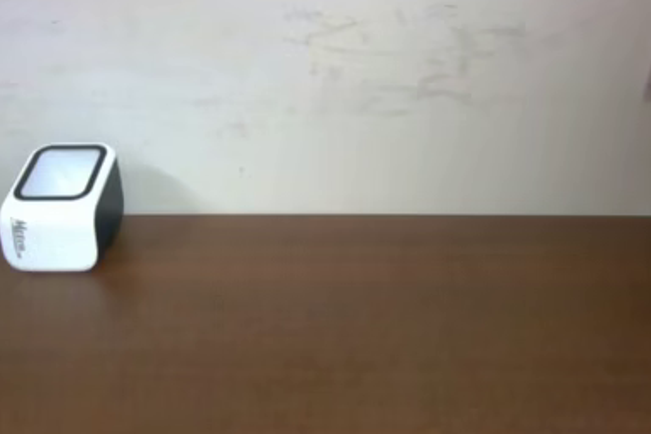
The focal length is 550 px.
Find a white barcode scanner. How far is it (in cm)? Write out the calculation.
Position in the image: (61, 211)
Endpoints: (2, 207), (122, 207)
Apparent span = 122 - 2 = 120 px
Actual span ≈ 11.3 cm
Distance = focal length * actual span / apparent span = 550 * 11.3 / 120 = 51.8 cm
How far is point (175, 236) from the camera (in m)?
0.581
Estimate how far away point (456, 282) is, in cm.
49.1
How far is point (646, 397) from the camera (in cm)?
35.8
